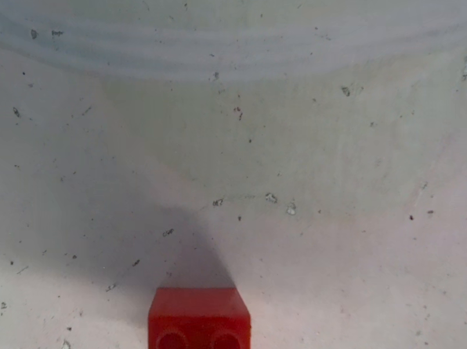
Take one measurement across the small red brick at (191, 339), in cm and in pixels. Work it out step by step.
Actual span ≈ 3.0 cm
Opposite edges: (148, 339), (250, 339)
Span in pixels = 250 - 148 = 102 px
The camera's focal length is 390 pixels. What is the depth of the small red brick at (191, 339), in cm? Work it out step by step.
Depth = focal length · actual span / span in pixels = 390 · 3.0 / 102 = 11.5 cm
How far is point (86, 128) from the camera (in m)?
0.155
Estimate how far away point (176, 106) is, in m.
0.154
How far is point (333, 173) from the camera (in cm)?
15.4
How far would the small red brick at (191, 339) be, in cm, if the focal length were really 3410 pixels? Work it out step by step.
Depth = focal length · actual span / span in pixels = 3410 · 3.0 / 102 = 100.3 cm
